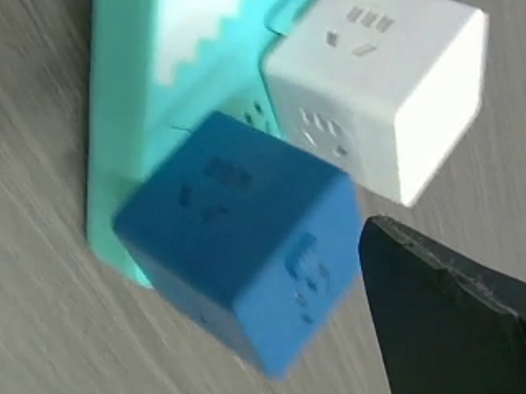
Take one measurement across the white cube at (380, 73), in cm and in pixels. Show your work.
True span ≈ 7.7 cm
Edges: (299, 23), (467, 127)
Apparent span = sqrt((467 - 299)^2 + (127 - 23)^2) = 198 px
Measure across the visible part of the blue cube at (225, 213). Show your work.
True span ≈ 7.6 cm
Edges: (160, 165), (339, 299)
Apparent span = sqrt((339 - 160)^2 + (299 - 165)^2) = 224 px
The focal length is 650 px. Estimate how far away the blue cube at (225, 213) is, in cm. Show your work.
Depth = focal length * true span / apparent span = 650 * 7.6 / 224 = 22.1 cm
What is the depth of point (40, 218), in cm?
25.1
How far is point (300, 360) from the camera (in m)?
0.381
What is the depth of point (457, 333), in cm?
10.1
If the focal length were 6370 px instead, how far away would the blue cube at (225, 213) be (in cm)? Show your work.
Depth = focal length * true span / apparent span = 6370 * 7.6 / 224 = 216.1 cm
